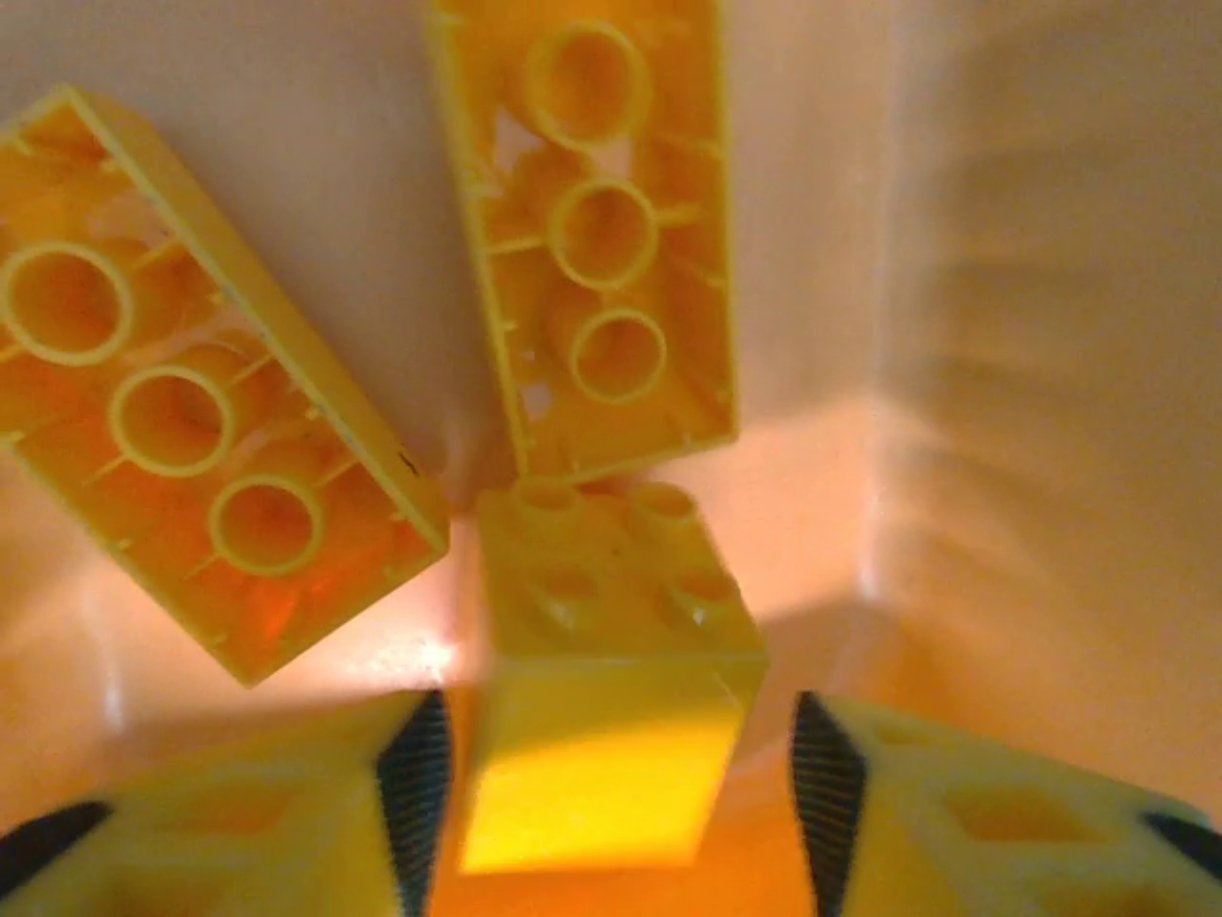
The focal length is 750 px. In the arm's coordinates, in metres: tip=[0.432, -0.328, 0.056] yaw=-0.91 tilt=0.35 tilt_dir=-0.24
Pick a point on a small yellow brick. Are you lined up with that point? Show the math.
Small yellow brick: at (602, 669)
Going straight down, the gripper lands at: (621, 730)
Error right in the image ≈ -0.003 m
Error up in the image ≈ 0.012 m
Image right, in the arm's axes = (cos(yaw), sin(yaw)) = (cos(-0.91), sin(-0.91)) = (0.614, -0.790)
Image up, in the arm's axes = (-sin(yaw), cos(yaw)) = (0.790, 0.614)
Move = error right × image right + error up × image up = -0.003 × (0.614, -0.790) + 0.012 × (0.790, 0.614) = (0.008, 0.010) m
Target = tip + move = (0.432, -0.328) + (0.008, 0.010) = (0.440, -0.318) m
Length of the move = √(0.008² + 0.010²) = 0.013 m
Lined up (within 0.02 m)? 0.013 < 0.02, so yes
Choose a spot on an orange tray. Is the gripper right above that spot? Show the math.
Orange tray: at (1032, 383)
Going straight down, the gripper lands at: (621, 730)
Error right in the image ≈ 0.066 m
Error up in the image ≈ 0.040 m
Image right, in the arm's axes = (cos(yaw), sin(yaw)) = (cos(-0.91), sin(-0.91)) = (0.614, -0.790)
Image up, in the arm's axes = (-sin(yaw), cos(yaw)) = (0.790, 0.614)
Move = error right × image right + error up × image up = 0.066 × (0.614, -0.790) + 0.040 × (0.790, 0.614) = (0.072, -0.028) m
Target = tip + move = (0.432, -0.328) + (0.072, -0.028) = (0.504, -0.356) m
Length of the move = √(0.072² + (-0.028)²) = 0.077 m
Lined up (within 0.02 m)? 0.077 ≥ 0.02, so no
